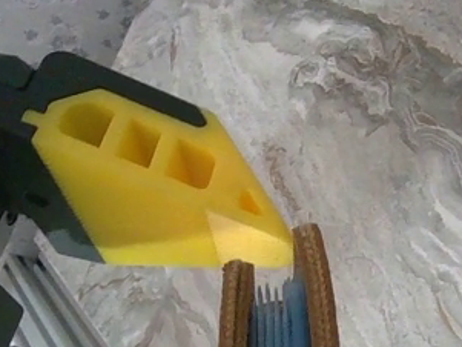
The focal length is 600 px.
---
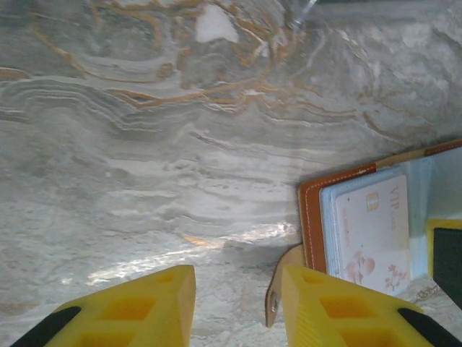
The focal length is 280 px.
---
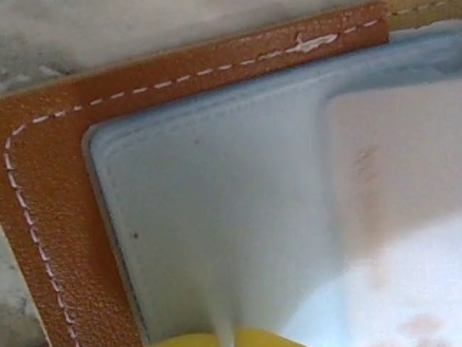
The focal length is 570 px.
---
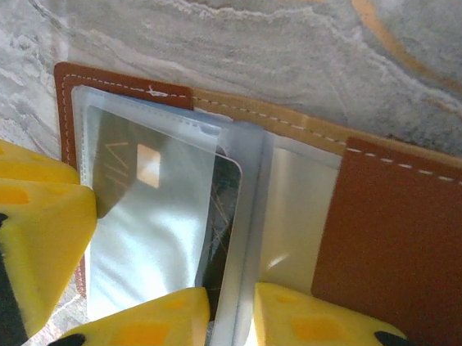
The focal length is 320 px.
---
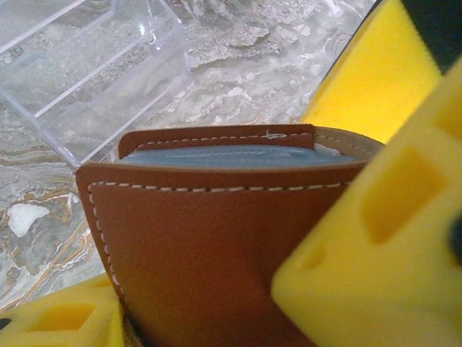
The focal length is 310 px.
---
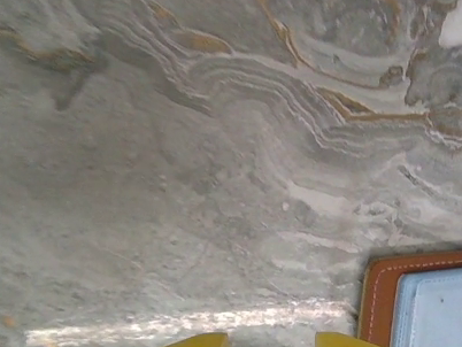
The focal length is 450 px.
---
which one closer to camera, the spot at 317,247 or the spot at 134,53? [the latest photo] Pretty sure it's the spot at 134,53.
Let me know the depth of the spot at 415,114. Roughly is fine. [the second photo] About 19 cm from the camera.
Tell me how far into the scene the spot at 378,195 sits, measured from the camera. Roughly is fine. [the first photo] About 35 cm from the camera.
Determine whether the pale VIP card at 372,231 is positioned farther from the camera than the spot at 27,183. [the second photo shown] Yes.
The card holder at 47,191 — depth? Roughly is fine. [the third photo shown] Roughly 7 cm.
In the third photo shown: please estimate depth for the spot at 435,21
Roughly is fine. 8 cm.
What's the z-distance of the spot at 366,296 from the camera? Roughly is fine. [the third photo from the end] I'd say 7 cm.
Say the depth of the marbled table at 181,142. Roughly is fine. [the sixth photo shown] Estimated at 13 cm.
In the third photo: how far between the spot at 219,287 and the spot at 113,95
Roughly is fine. 3 cm
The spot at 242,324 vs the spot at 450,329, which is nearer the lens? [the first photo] It looks like the spot at 242,324 is nearer.
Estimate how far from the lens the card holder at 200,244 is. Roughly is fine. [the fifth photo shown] I'd estimate 5 cm.
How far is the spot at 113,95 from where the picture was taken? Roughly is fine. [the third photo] Depth: 7 cm.
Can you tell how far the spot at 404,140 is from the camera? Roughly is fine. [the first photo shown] The spot at 404,140 sits about 35 cm away.
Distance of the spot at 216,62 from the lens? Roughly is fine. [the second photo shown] Approximately 14 cm.
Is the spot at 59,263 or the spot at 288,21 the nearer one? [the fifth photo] The nearer one is the spot at 59,263.
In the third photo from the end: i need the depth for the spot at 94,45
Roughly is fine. Approximately 10 cm.
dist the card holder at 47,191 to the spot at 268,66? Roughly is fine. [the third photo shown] roughly 3 cm
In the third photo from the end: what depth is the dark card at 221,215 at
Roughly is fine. Around 8 cm.
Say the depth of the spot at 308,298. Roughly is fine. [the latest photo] 16 cm or so.
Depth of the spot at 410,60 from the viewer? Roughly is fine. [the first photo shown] 37 cm or so.
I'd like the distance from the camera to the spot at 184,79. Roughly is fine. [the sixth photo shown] About 13 cm.
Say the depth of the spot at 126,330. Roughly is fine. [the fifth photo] The camera is 7 cm from the spot at 126,330.
